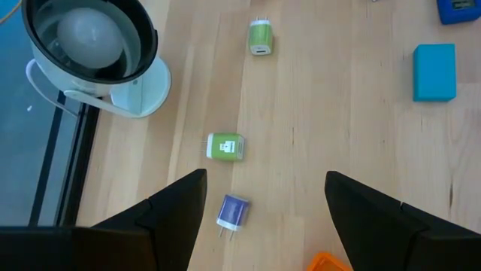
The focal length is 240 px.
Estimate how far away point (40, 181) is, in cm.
153.4
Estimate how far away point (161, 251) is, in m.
0.063
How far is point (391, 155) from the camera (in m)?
0.269
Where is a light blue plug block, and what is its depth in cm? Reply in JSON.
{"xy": [434, 56], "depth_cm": 26.4}
